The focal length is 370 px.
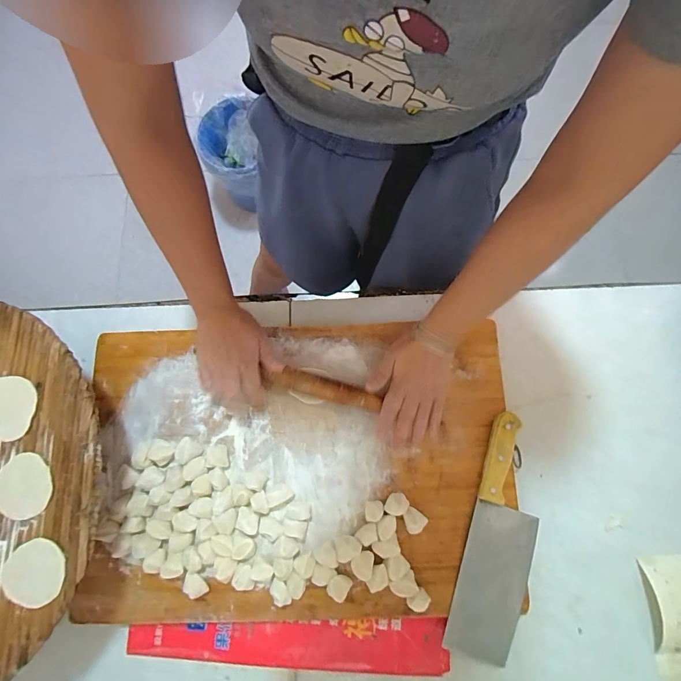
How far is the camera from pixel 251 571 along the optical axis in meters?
0.444

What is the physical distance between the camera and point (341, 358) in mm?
511

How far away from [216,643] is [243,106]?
128.8 centimetres

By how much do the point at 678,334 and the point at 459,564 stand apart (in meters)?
0.457

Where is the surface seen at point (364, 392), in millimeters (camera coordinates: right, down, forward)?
(31, 66, 469)

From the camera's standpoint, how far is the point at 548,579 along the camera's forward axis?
0.470 m

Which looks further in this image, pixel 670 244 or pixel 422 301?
pixel 670 244

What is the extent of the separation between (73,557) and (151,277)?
1.228m

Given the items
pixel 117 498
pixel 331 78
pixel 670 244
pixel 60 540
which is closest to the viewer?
pixel 331 78

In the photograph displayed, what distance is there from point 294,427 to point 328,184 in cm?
30.9

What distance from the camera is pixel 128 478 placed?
47.2cm

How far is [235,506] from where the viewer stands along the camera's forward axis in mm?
464

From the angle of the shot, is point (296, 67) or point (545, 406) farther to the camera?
point (545, 406)

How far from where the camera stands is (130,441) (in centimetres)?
49.2

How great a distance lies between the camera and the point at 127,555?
45.8 centimetres

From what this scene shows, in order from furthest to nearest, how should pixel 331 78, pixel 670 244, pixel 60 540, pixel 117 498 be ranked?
pixel 670 244, pixel 117 498, pixel 60 540, pixel 331 78

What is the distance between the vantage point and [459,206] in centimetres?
43.4

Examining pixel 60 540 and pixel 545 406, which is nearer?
pixel 60 540

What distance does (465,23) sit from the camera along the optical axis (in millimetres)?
194

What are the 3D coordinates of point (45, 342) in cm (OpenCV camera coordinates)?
(-34.1, 0.2, 42.4)

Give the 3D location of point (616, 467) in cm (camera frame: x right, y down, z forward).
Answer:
(37.4, 17.2, 49.5)

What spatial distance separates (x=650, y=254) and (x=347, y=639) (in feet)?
5.132

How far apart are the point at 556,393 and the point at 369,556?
0.344 m
